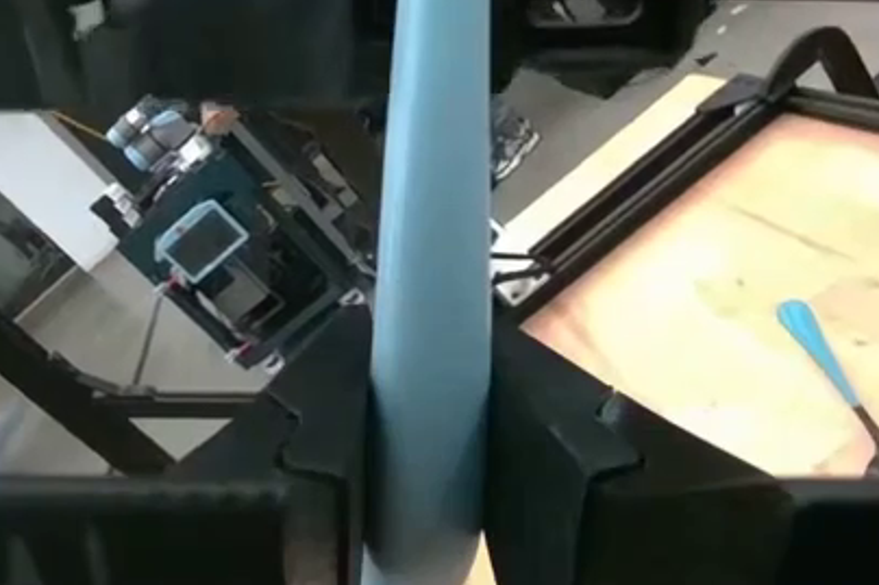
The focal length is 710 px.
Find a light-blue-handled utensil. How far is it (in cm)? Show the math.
Location: (429, 188)
Opposite edges: (382, 204), (488, 209)
Apparent size = sqrt((488 - 382)^2 + (209 - 204)^2) = 106 px
Real size ≈ 1.2 cm
Distance = focal length * real size / apparent size = 710 * 1.2 / 106 = 8.0 cm
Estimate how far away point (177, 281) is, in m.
2.811
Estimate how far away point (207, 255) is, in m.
2.759
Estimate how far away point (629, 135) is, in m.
0.841
